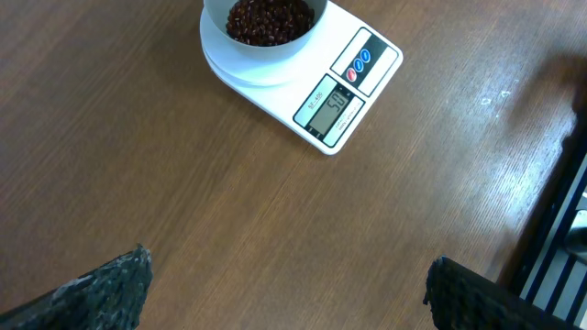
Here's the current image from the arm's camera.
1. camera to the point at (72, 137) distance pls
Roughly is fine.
about 14 inches
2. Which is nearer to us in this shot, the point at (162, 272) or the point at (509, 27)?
the point at (162, 272)
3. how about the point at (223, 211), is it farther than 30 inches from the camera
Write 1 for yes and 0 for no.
0
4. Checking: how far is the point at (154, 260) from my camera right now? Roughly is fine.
about 13 inches
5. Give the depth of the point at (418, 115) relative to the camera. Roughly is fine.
about 14 inches
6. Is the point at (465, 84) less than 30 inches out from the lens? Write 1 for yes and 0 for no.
1
